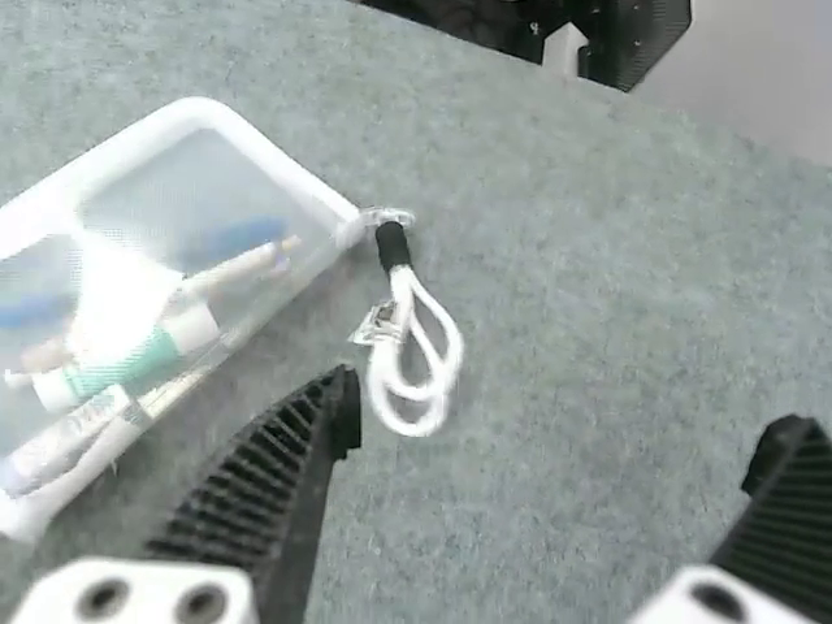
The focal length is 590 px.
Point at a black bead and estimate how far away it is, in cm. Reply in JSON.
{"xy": [391, 242], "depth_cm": 34.4}
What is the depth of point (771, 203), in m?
0.422
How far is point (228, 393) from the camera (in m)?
0.301
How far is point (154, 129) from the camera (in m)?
0.347
